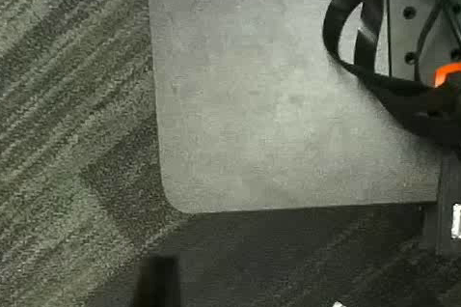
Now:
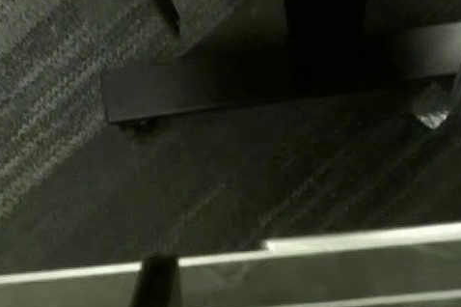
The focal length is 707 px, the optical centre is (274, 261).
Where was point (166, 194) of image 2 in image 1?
[327, 221]
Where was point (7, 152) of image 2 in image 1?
hidden
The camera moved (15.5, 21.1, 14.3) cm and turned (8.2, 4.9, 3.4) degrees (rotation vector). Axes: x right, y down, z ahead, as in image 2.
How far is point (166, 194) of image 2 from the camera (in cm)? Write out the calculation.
Same point in image 1: (327, 221)
Lens distortion: small
With the camera's turn undone = (327, 221) rotated by (-8.2, -4.9, -3.4) degrees = (267, 321)
Parallax in y = 321 - 194 = 127 px
Pixels from centre = 321 - 261 = 60 px
Depth = (focal length * move down - pixels from centre * move ahead) / parallax = (707 * 21.1 - 60 * 14.3) / 127 = (14917.7 - 858) / 127 = 14059.7 / 127 = 110.7 cm
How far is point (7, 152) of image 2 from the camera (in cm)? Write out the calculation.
Same point in image 1: hidden, so can't triangulate
Estimated depth ≈ 114.3 cm
